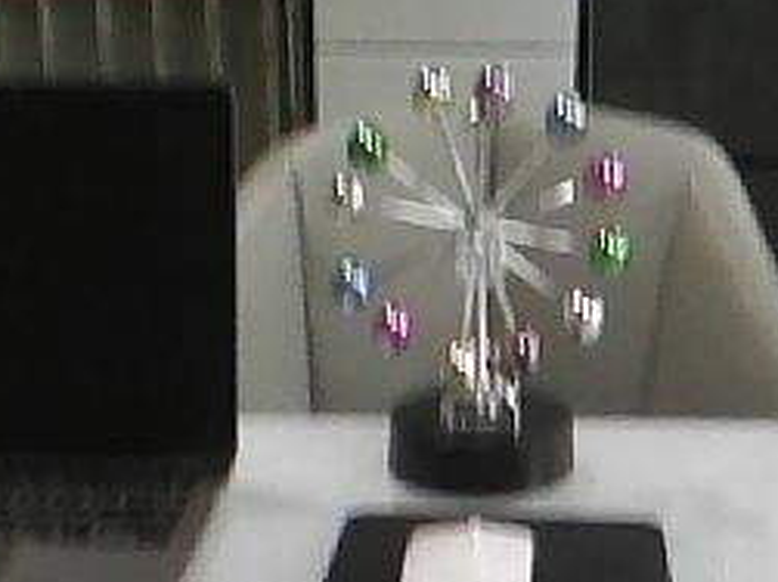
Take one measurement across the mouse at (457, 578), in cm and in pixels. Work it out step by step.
Actual size ≈ 5.6 cm
Endpoints: (401, 578), (531, 578)
Apparent size = 531 - 401 = 130 px
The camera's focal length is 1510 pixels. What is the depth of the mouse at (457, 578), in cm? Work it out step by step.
Distance = focal length × actual size / apparent size = 1510 × 5.6 / 130 = 65.0 cm
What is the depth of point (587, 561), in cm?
71.0
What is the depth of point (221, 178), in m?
0.825
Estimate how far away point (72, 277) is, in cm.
83.5
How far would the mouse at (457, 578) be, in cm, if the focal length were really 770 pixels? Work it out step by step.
Distance = focal length × actual size / apparent size = 770 × 5.6 / 130 = 33.2 cm
